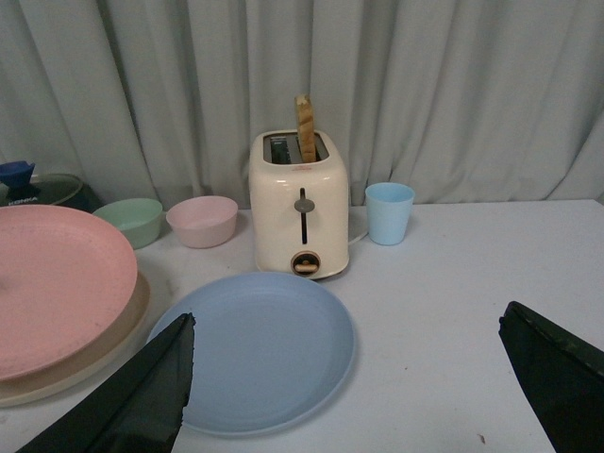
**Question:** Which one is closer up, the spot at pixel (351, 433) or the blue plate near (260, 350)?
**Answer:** The spot at pixel (351, 433).

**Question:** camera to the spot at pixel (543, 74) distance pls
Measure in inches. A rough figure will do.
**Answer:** 23 inches.

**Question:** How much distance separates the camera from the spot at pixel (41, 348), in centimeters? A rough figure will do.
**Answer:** 37 centimeters.

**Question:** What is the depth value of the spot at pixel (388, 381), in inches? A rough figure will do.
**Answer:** 15 inches.

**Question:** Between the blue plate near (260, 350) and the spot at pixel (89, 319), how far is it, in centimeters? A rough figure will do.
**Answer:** 19 centimeters.

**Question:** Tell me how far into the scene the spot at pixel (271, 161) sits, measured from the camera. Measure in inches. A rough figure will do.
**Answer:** 20 inches.

